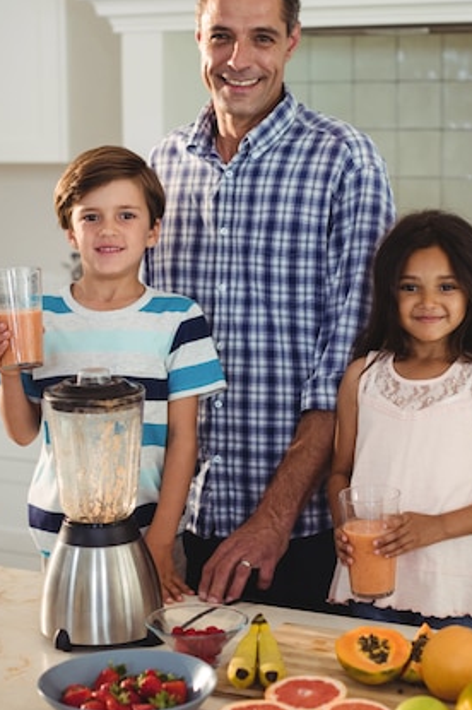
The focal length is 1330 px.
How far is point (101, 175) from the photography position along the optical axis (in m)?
2.11

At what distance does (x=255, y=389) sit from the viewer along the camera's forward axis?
91.7 inches

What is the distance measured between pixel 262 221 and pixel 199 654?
937 mm

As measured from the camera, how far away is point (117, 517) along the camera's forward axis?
174cm

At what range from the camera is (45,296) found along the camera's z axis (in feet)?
7.14

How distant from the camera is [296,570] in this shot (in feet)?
7.64

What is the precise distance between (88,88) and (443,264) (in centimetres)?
194

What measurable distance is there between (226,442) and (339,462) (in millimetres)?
227

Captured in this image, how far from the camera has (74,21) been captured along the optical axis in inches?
149

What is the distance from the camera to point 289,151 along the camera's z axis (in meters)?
2.33

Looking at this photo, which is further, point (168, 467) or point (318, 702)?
point (168, 467)

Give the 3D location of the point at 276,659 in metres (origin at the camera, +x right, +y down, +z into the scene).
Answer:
(0.05, 0.36, 1.59)

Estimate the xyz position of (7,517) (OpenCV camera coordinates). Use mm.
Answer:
(-641, 456, 3761)

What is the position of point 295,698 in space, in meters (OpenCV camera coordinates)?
(0.07, 0.39, 1.49)

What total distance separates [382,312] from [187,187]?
44 cm

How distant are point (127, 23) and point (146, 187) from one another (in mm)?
1414

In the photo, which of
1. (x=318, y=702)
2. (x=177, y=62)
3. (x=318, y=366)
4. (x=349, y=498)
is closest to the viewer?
(x=318, y=702)

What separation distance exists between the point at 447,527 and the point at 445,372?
0.29 metres

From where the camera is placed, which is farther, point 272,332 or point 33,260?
point 33,260

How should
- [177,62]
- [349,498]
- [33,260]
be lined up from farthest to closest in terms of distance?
[33,260]
[177,62]
[349,498]

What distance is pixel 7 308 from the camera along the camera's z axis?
6.26ft

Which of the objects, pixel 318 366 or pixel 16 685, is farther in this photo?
pixel 318 366

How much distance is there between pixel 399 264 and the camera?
7.17ft
